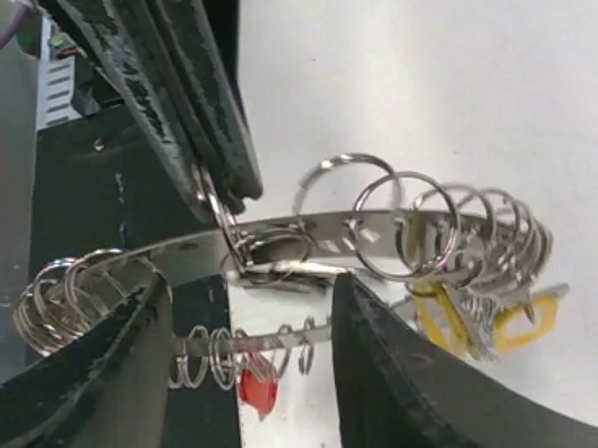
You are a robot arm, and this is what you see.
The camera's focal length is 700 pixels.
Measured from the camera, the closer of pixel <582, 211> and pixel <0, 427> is pixel <0, 427>.
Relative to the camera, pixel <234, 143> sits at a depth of 130 millimeters.
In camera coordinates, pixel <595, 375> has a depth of 326 millimeters.
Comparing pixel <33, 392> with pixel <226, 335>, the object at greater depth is pixel <226, 335>.
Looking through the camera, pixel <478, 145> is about 383 millimeters away.
